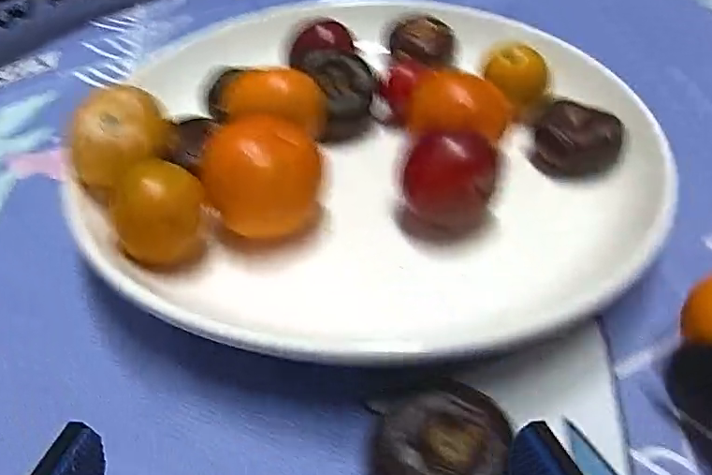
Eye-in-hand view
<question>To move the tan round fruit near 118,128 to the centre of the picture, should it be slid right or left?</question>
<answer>right</answer>
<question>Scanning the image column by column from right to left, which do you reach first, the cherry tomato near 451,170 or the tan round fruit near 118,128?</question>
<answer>the cherry tomato</answer>
